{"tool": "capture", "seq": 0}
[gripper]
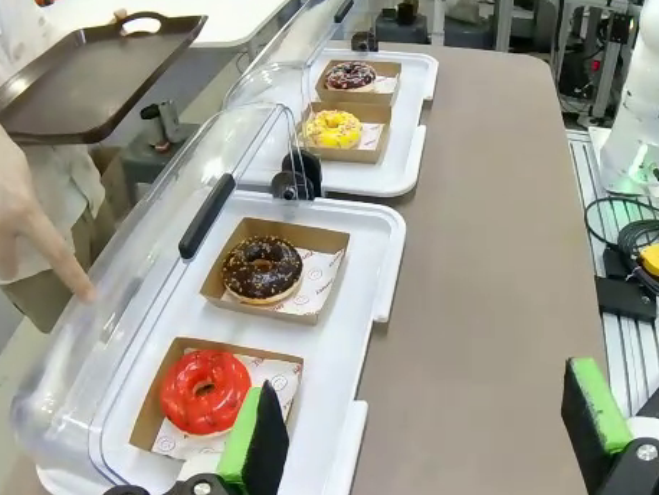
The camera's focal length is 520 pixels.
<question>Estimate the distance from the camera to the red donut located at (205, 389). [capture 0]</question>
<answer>Around 480 millimeters.</answer>
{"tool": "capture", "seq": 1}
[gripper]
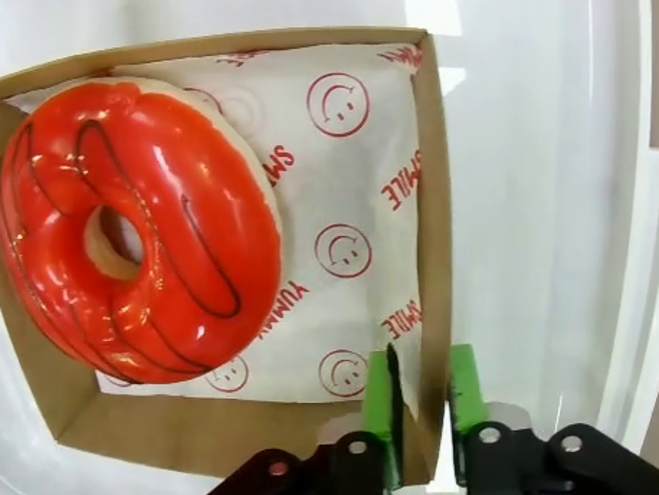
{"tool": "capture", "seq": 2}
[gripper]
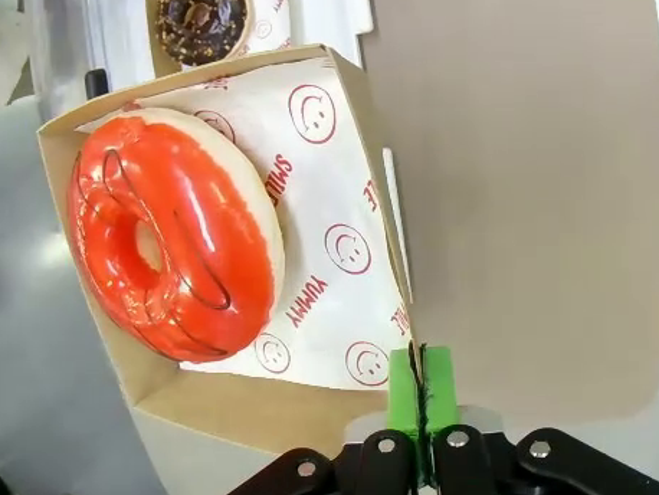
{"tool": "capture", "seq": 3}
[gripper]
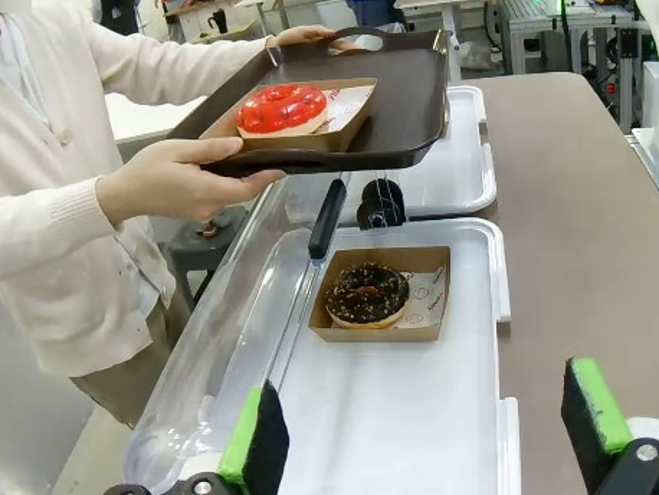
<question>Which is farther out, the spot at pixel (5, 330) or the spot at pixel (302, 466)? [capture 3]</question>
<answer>The spot at pixel (5, 330) sits farther back.</answer>
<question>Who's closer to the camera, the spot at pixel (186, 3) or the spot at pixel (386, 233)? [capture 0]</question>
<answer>That's the spot at pixel (386, 233).</answer>
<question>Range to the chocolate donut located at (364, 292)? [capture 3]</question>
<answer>Its depth is about 567 millimeters.</answer>
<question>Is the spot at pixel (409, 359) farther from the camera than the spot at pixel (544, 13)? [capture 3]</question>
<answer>no</answer>
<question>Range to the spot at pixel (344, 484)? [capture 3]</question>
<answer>The camera is 418 millimeters from the spot at pixel (344, 484).</answer>
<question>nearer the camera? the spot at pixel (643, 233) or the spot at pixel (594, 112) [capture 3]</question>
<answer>It's the spot at pixel (643, 233).</answer>
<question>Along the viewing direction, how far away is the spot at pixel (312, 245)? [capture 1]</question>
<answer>Around 158 millimeters.</answer>
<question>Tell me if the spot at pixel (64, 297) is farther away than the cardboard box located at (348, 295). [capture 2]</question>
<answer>yes</answer>
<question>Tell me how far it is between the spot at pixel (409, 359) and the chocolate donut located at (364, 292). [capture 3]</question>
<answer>It's about 92 millimeters.</answer>
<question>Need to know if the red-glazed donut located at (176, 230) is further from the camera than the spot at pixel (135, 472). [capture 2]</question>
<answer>no</answer>
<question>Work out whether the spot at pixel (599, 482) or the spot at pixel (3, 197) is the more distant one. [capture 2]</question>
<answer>The spot at pixel (3, 197).</answer>
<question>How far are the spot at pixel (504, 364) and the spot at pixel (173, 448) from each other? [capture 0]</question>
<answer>Roughly 344 millimeters in a straight line.</answer>
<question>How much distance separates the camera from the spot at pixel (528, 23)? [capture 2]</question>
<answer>380 millimeters, roughly.</answer>
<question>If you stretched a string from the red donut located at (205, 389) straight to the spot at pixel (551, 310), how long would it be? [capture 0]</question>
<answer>~386 millimeters</answer>
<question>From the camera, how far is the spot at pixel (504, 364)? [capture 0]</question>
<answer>515 millimeters or so.</answer>
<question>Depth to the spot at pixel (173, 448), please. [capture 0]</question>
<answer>Looks like 464 millimeters.</answer>
